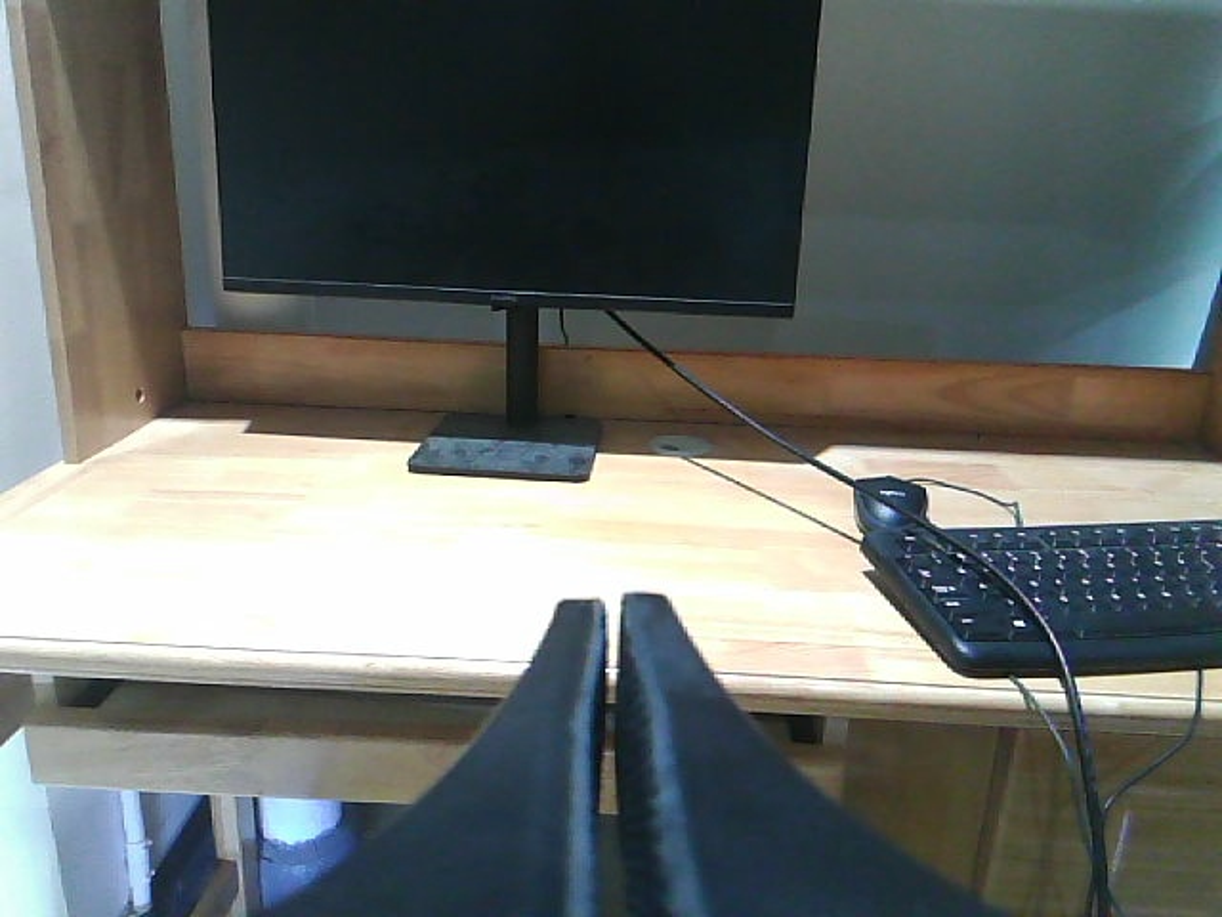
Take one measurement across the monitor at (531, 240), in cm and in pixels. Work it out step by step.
True span ≈ 53.4 cm
Edge pixels: (222, 240), (800, 240)
Span in pixels = 800 - 222 = 578 px
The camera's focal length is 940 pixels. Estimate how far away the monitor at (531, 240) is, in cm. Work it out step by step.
Distance from the camera = focal length * true span / span in pixels = 940 * 53.4 / 578 = 86.8 cm
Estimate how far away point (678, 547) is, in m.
0.757
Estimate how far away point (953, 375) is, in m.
1.058
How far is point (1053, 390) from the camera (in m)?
1.061
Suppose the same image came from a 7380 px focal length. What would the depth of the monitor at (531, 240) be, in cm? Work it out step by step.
Distance from the camera = focal length * true span / span in pixels = 7380 * 53.4 / 578 = 681.8 cm
